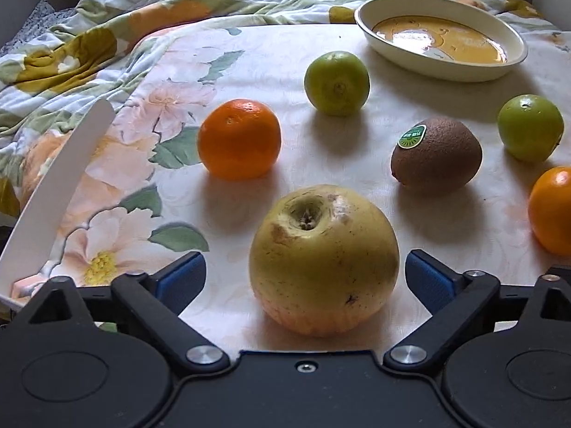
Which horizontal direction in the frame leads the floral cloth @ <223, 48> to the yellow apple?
right
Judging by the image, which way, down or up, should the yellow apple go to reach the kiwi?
up
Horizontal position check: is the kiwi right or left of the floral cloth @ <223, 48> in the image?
right
